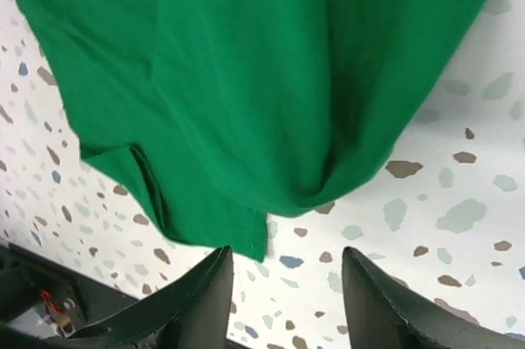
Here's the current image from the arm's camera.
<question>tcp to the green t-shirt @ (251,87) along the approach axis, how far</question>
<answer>The green t-shirt @ (251,87): 6.2 cm.</answer>
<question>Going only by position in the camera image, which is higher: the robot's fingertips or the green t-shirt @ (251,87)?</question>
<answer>In the camera image, the green t-shirt @ (251,87) appears higher than the robot's fingertips.</answer>
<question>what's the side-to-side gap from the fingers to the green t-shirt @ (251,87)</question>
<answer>1.5 cm left.</answer>
